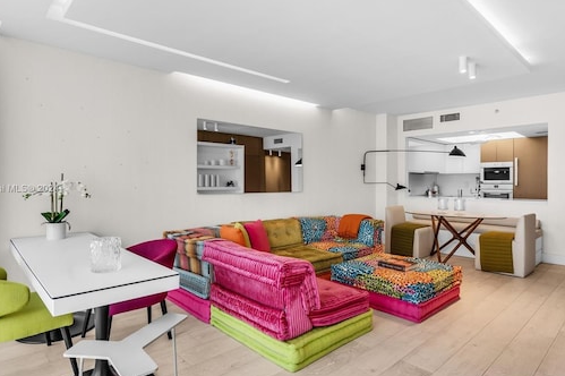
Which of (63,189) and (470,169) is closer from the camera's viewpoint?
(63,189)

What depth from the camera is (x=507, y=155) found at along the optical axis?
24.5 feet

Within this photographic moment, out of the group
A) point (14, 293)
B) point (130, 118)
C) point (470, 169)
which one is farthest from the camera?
point (470, 169)

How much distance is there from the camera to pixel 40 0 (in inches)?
100

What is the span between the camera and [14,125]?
3210 mm

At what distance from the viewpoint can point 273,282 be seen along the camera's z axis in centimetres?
246

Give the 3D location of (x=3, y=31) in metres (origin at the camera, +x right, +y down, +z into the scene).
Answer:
(-2.44, -1.37, 3.06)

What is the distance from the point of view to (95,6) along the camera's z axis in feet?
8.57

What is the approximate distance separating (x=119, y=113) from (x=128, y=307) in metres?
2.22

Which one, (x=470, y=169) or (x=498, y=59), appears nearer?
(x=498, y=59)

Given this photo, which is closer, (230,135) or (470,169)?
(230,135)

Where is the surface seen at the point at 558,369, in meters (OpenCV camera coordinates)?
(1.94, 1.28, 2.52)

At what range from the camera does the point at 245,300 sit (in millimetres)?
2836

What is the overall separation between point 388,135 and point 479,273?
3114 mm

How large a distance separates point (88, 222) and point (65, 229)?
49cm

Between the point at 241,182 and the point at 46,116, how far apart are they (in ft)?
7.85

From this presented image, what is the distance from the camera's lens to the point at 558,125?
5.56 meters

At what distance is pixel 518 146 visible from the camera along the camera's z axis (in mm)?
7357

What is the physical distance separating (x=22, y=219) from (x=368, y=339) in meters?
3.30

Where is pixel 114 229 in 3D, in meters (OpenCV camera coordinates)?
(-1.82, 0.45, 3.81)

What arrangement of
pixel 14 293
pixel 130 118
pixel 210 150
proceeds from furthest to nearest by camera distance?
pixel 210 150 → pixel 130 118 → pixel 14 293

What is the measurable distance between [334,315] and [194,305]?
1457 mm

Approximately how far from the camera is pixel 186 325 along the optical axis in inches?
127
